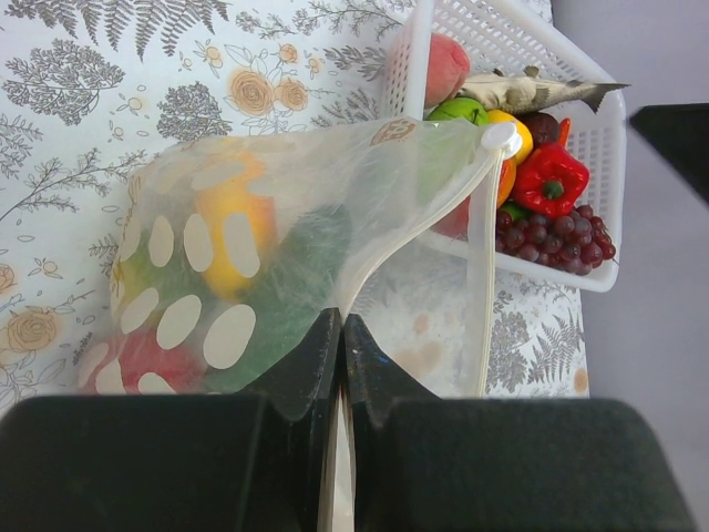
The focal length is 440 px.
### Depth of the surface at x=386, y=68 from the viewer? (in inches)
Approximately 18.1 inches.

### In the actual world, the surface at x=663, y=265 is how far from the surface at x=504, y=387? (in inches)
Approximately 11.7 inches.

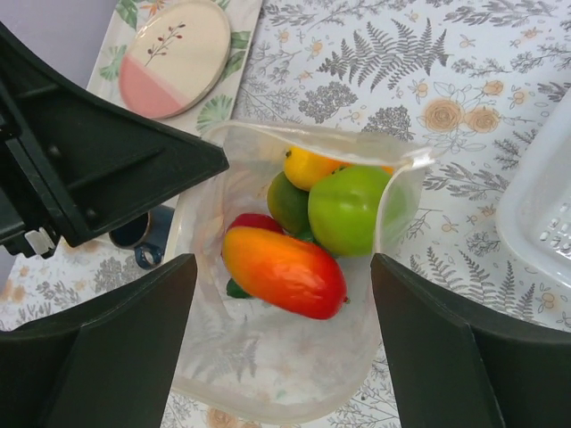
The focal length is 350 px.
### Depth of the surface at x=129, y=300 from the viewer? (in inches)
Approximately 3.6 inches.

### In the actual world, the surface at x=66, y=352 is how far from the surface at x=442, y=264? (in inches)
Approximately 14.0 inches.

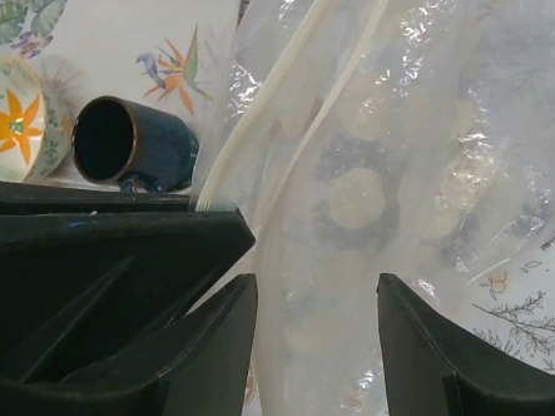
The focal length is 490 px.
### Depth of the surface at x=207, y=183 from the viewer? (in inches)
Approximately 5.6 inches.

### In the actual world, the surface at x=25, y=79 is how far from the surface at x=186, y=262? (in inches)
Approximately 16.5 inches.

